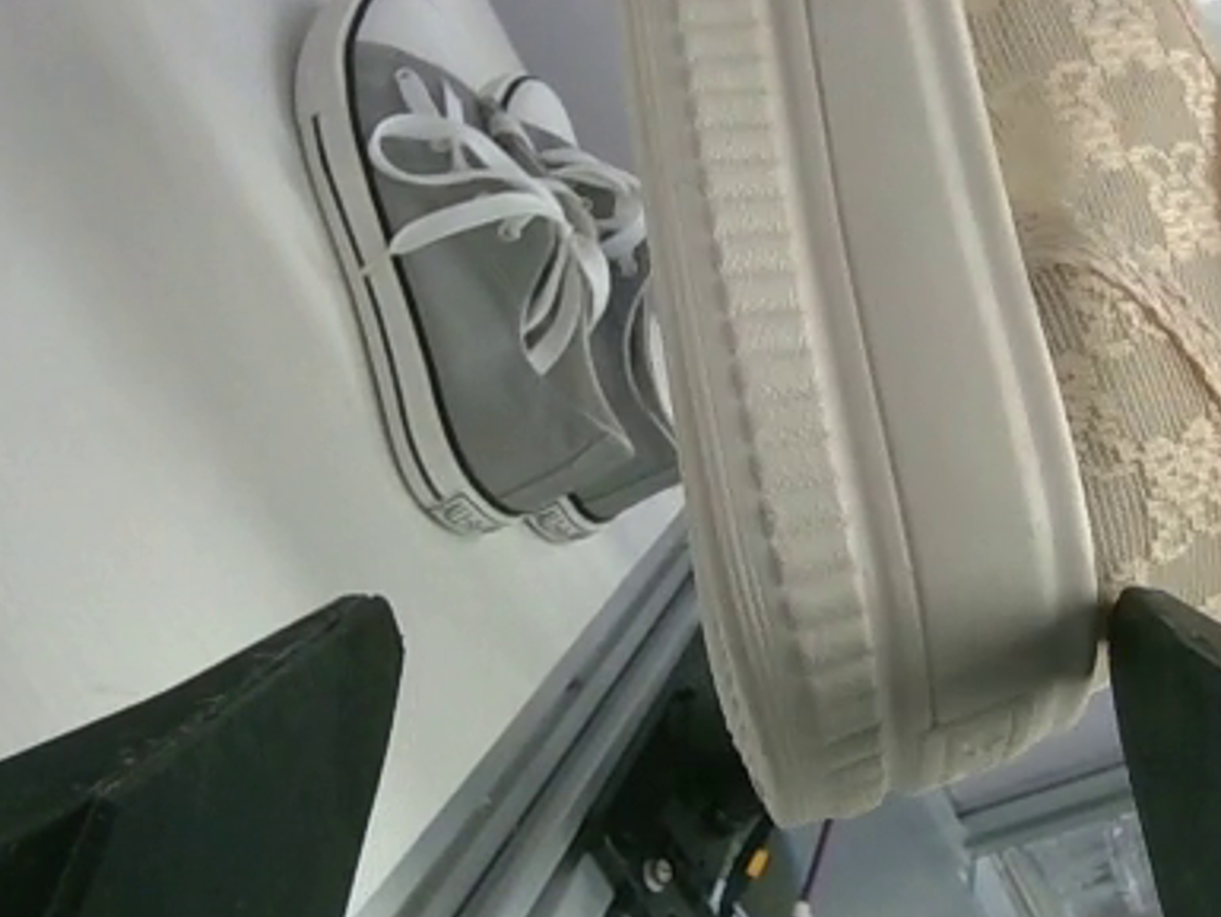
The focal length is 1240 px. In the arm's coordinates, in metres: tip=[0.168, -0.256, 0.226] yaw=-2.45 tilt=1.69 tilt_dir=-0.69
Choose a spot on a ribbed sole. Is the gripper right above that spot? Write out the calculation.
Ribbed sole: pixel (895, 575)
Going straight down, the gripper lands at: (746, 624)
Error right in the picture ≈ -0.002 m
Error up in the picture ≈ -0.006 m, after correcting for the viewing angle (in raw pixels, the point is above the landing spot)
Picture right, in the arm's axes = (cos(yaw), sin(yaw)) = (cos(-2.45), sin(-2.45)) = (-0.770, -0.638)
Picture up, in the arm's axes = (-sin(yaw), cos(yaw)) = (0.638, -0.770)
Move = error right × picture right + error up × picture up = -0.002 × (-0.770, -0.638) + (-0.006) × (0.638, -0.770) = (-0.002, 0.006) m
Goal = tip + move = (0.168, -0.256) + (-0.002, 0.006) = (0.166, -0.250) m
Length of the move = √((-0.002)² + 0.006²) = 0.006 m
Lined up (within 0.02 m)? 0.006 < 0.02, so yes
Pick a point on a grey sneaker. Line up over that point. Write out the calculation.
Grey sneaker: pixel (474, 264)
Going straight down, the gripper lands at: (746, 624)
Error right in the picture ≈ 0.043 m, after correcting for the viewing angle (in raw pixels, the point is left of the landing spot)
Error up in the picture ≈ 0.324 m
Picture right, in the arm's axes = (cos(yaw), sin(yaw)) = (cos(-2.45), sin(-2.45)) = (-0.770, -0.638)
Picture up, in the arm's axes = (-sin(yaw), cos(yaw)) = (0.638, -0.770)
Move = error right × picture right + error up × picture up = 0.043 × (-0.770, -0.638) + 0.324 × (0.638, -0.770) = (0.174, -0.277) m
Goal = tip + move = (0.168, -0.256) + (0.174, -0.277) = (0.342, -0.533) m
Length of the move = √(0.174² + (-0.277)²) = 0.327 m
Already lined up (within 0.02 m)? 0.327 ≥ 0.02, so no
